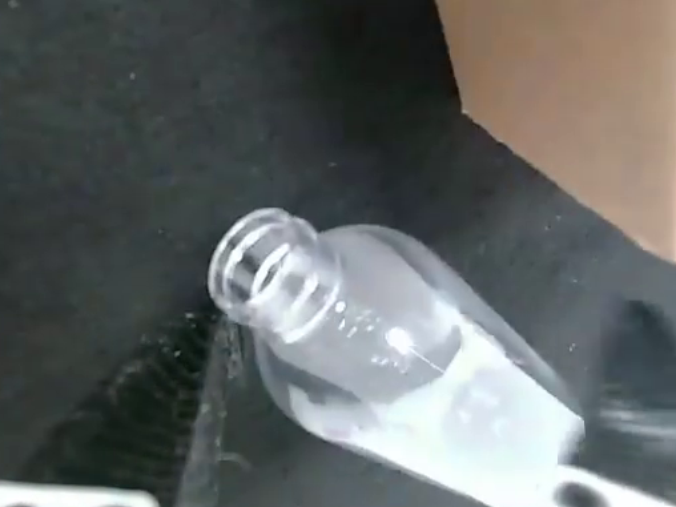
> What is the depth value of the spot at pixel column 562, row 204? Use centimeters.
14.7
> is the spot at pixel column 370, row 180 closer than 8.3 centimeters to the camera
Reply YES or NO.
NO
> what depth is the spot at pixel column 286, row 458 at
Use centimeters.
16.9
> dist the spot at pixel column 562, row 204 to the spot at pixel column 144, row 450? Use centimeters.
10.9
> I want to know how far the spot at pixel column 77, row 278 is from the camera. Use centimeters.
10.7
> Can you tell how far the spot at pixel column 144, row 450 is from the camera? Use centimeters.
8.9
